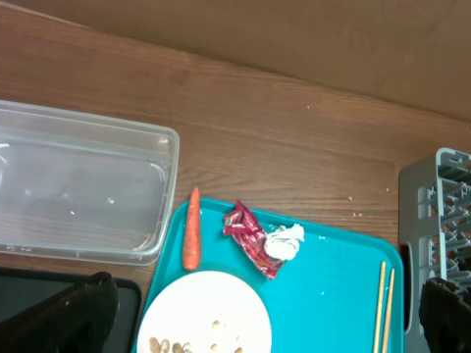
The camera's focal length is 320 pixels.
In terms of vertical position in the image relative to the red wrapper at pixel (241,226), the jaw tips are further down.
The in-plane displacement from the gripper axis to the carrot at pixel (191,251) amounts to 12 centimetres left and 24 centimetres down.
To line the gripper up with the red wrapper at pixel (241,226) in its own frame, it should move 4 centimetres left and 22 centimetres down.
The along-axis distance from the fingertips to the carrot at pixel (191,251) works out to 31 centimetres.
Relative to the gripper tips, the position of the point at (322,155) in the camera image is higher.
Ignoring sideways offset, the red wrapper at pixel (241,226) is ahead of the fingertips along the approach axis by 35 centimetres.
